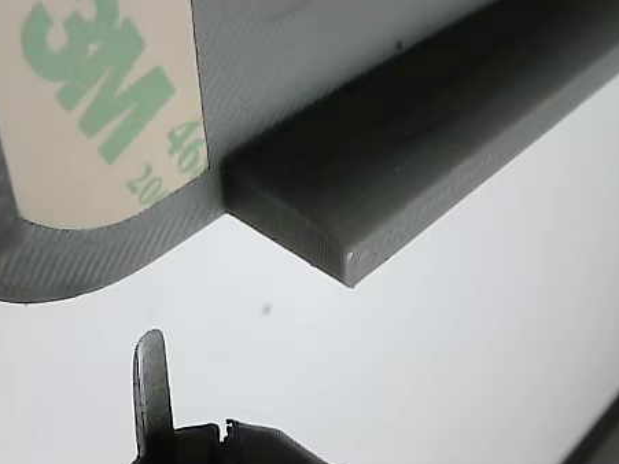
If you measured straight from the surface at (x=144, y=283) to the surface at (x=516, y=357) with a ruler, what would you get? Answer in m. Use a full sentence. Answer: In the real scene, the surface at (x=144, y=283) and the surface at (x=516, y=357) are separated by 0.254m, point to point.
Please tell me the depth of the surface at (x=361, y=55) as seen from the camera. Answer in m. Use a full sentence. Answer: The distance from the camera to the surface at (x=361, y=55) is 0.136m.
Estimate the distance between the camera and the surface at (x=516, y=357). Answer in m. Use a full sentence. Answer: The surface at (x=516, y=357) has a depth from the camera of 0.418m.
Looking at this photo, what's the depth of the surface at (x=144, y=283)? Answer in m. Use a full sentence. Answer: Measured from the camera, the surface at (x=144, y=283) is 0.204m away.
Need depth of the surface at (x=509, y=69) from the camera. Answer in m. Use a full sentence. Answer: From the lens, the surface at (x=509, y=69) is about 0.141m away.
